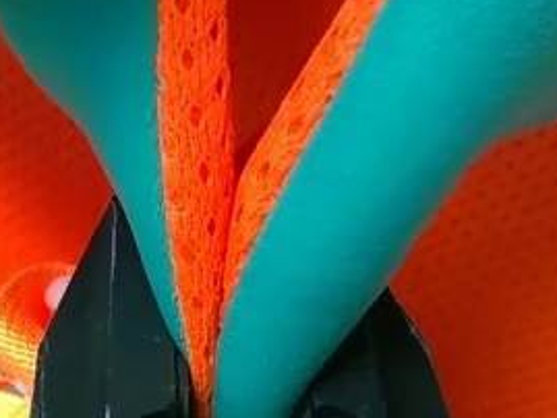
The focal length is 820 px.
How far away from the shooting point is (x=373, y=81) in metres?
0.076

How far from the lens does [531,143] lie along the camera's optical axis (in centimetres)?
11.8

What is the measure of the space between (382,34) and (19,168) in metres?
0.081

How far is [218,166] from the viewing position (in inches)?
3.35

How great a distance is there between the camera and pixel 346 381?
0.088m

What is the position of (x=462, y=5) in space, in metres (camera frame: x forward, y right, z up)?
(0.074, 0.016, 0.018)

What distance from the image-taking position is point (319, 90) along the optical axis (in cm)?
7.8

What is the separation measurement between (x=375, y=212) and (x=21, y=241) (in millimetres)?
85

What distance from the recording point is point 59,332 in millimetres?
90

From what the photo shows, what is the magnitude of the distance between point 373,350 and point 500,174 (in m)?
0.041

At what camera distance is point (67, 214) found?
13.8 centimetres

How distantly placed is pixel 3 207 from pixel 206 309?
0.226 feet

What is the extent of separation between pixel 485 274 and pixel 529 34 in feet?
0.204

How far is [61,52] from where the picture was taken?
0.090 m

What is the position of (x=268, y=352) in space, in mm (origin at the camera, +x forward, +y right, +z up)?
(85, -1, -14)

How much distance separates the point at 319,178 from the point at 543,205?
0.058 meters

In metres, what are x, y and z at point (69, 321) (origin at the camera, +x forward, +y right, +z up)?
(0.091, -0.024, -0.013)

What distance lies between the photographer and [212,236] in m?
0.085
